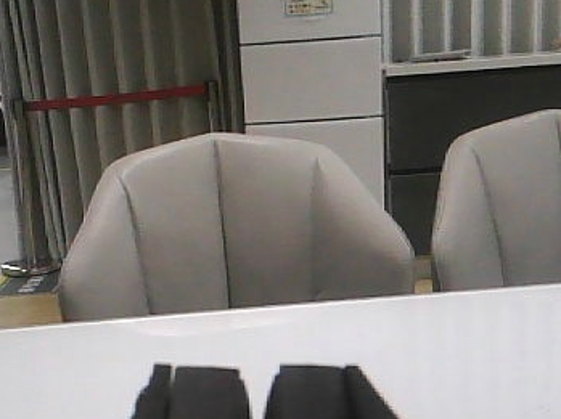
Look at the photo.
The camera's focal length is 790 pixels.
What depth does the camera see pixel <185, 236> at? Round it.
116 cm.
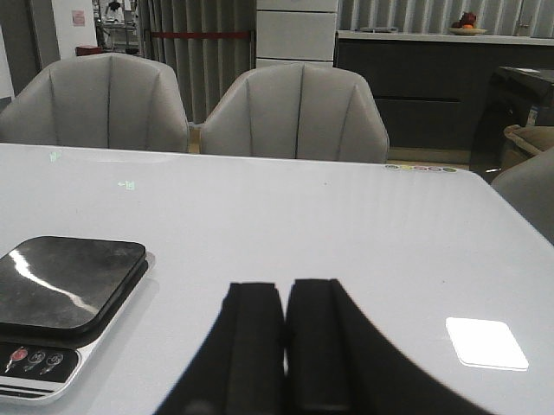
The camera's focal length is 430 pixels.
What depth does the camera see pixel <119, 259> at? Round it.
43 cm.
